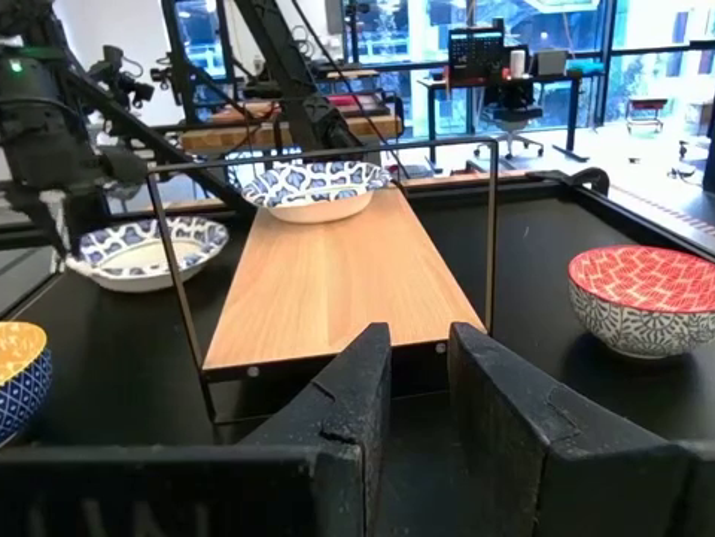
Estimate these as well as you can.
Between pixel (300, 197) and pixel (9, 100), the greater distance from the camera belongs to pixel (300, 197).
Between pixel (401, 358) and pixel (466, 70), the one closer to the camera is pixel (401, 358).
Relative to the camera, pixel (374, 30) sits at a depth of 358.8 cm.
Between pixel (534, 334) and pixel (511, 203), the lens is nearest to pixel (534, 334).
Between pixel (534, 334) and pixel (9, 100), the distance is 51.2 cm.
